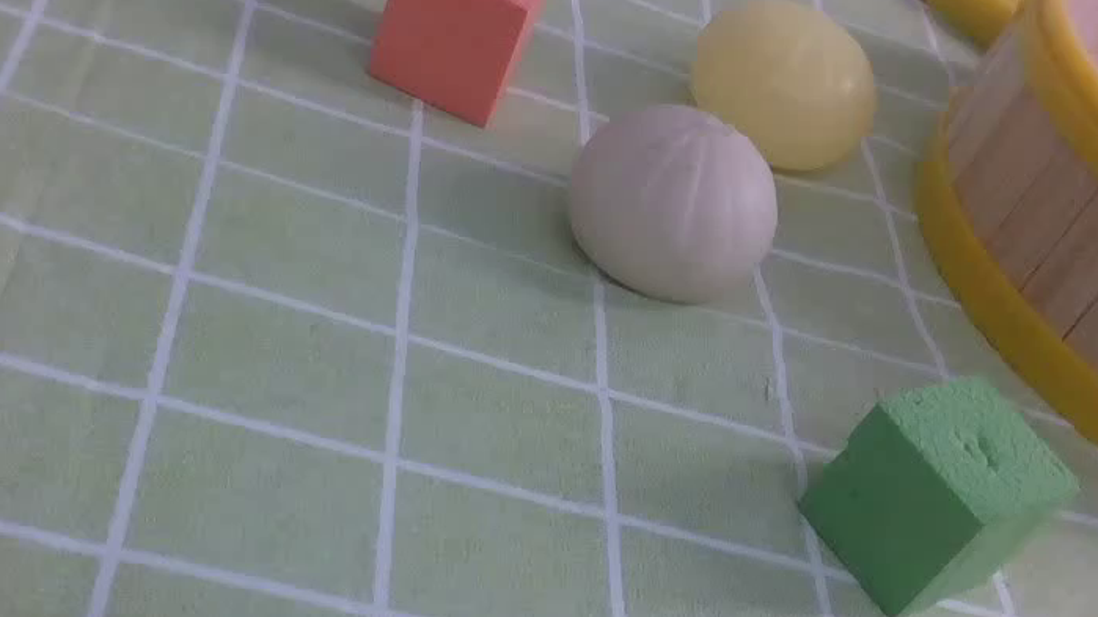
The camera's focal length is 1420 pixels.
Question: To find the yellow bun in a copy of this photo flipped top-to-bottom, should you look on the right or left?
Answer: Right

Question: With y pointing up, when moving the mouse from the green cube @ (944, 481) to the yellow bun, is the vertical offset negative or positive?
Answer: Positive

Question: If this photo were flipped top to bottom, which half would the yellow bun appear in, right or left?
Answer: Right

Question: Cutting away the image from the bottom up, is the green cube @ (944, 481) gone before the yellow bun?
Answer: Yes

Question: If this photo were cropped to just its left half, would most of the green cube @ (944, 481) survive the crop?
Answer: No

